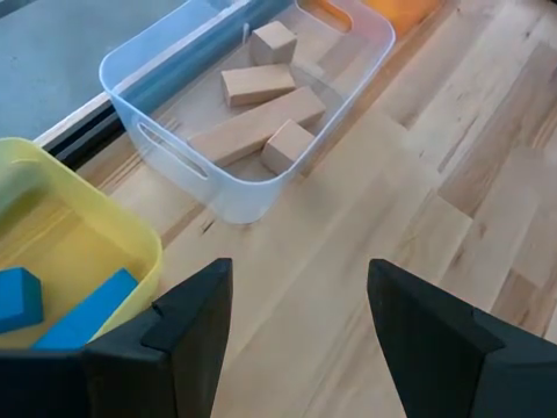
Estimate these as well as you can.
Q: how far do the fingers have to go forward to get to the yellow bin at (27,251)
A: That'd be 5.2 inches.
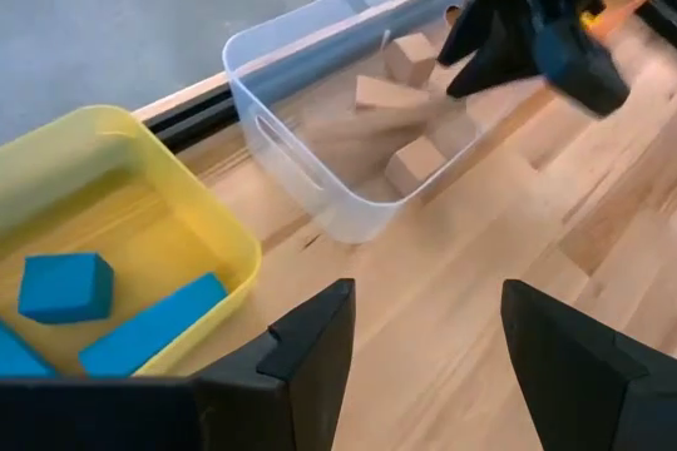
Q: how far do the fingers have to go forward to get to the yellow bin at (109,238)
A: That'd be 5.0 inches.
